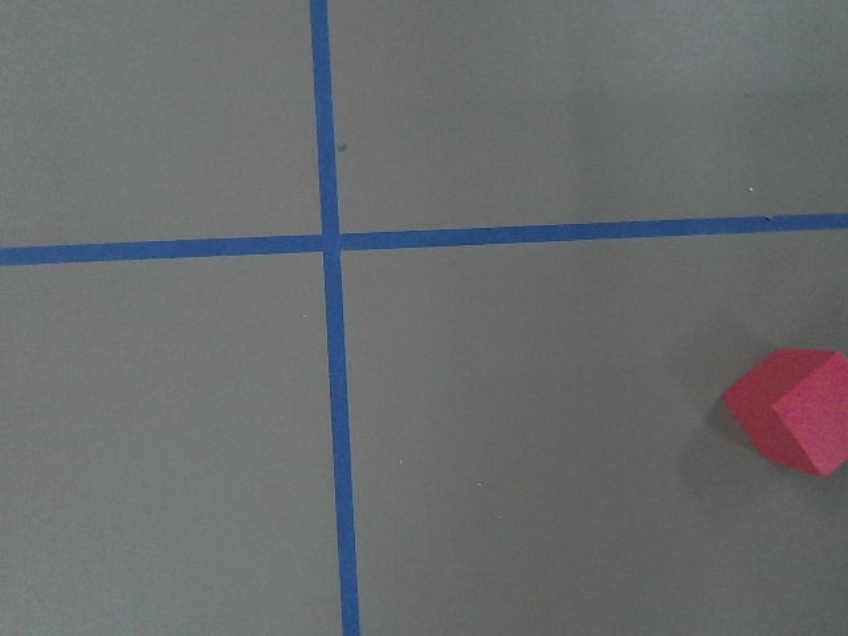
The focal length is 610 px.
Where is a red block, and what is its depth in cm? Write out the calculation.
Pixel: (790, 400)
Edge pixels: (785, 349), (785, 465)
Span in the image = 465 - 349 = 116 px
Real span: about 6.8 cm
Distance = focal length * real span / span in the image = 610 * 6.8 / 116 = 35.8 cm
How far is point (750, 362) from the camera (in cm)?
37.8
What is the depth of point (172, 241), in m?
0.35
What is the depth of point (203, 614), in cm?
35.0
